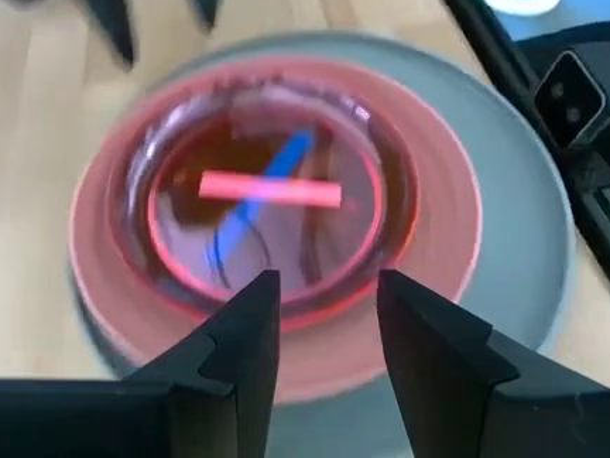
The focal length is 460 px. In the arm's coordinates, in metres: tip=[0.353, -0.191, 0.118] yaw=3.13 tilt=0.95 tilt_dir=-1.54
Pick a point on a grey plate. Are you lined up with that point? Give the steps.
Grey plate: pixel (348, 424)
Where the gripper would land, going straight down: (323, 375)
Gap right in the image ~ 0.010 m
Gap up in the image ~ -0.012 m
Image right, in the arm's axes = (cos(yaw), sin(yaw)) = (cos(3.13), sin(3.13)) = (-1.000, 0.012)
Image up, in the arm's axes = (-sin(yaw), cos(yaw)) = (-0.012, -1.000)
Move = gap right * image right + gap up * image up = 0.010 * (-1.000, 0.012) + (-0.012) * (-0.012, -1.000) = (-0.010, 0.012) m
New position = tip + move = (0.353, -0.191) + (-0.010, 0.012) = (0.343, -0.179) m
Distance to move = sqrt((-0.010)**2 + 0.012**2) = 0.016 m
Lined up (within 0.02 m)? 0.016 < 0.02, so yes
